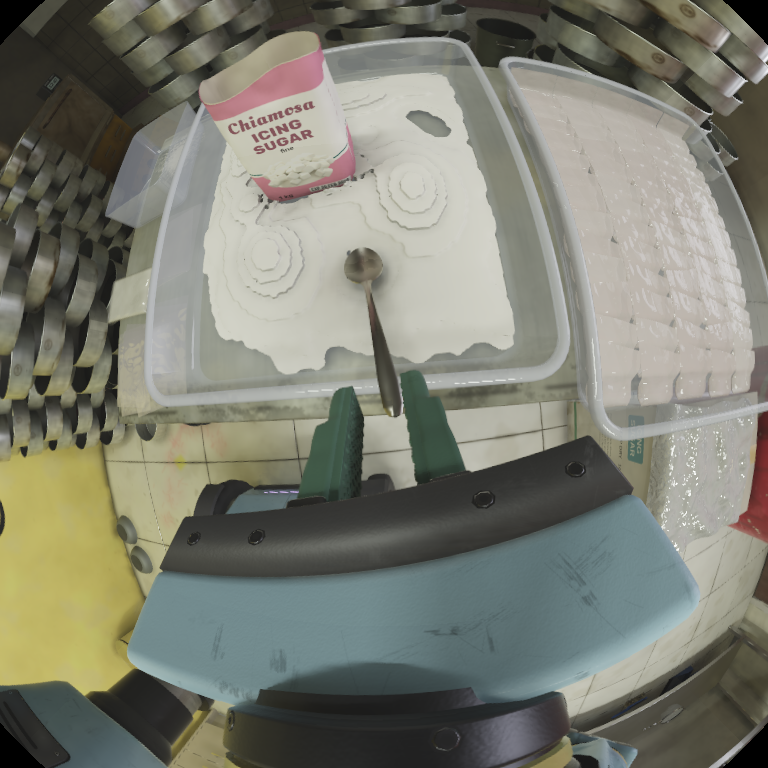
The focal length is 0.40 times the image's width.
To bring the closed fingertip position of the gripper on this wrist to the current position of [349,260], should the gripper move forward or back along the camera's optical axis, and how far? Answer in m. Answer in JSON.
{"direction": "forward", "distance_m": 0.091}

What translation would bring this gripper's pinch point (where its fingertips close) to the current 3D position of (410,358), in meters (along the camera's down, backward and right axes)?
(-0.026, -0.087, 0.022)

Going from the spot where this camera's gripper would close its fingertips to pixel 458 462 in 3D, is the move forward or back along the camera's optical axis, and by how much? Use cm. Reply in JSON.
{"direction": "back", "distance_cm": 6.8}

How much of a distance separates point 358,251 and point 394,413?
15.0 centimetres

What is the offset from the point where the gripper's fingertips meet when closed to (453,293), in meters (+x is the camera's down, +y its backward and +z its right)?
(-0.078, -0.083, 0.057)

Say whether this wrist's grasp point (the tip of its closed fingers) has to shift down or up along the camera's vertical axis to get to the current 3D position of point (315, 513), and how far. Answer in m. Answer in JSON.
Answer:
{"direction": "down", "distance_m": 0.023}

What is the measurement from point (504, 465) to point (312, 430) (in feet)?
3.135

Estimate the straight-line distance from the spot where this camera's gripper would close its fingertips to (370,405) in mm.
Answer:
97

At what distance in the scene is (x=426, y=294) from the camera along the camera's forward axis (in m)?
0.238

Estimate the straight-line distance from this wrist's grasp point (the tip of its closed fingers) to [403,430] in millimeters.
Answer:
803

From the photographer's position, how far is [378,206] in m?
0.242

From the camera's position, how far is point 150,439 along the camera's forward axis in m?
1.015

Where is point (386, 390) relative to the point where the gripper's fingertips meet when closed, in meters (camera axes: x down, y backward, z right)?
(-0.002, -0.032, 0.003)

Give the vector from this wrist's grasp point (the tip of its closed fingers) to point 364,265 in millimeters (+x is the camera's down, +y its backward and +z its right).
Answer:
(-105, -93, -15)

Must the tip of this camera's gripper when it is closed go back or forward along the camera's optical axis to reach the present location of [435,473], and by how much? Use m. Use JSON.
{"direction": "back", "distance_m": 0.070}

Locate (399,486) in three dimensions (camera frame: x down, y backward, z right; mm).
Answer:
(323, -936, 49)

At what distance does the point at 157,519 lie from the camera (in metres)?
1.045

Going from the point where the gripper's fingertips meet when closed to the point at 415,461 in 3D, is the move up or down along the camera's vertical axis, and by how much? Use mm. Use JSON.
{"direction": "down", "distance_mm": 17}

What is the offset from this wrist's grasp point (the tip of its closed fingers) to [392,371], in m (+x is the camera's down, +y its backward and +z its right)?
(-0.014, -0.035, 0.007)
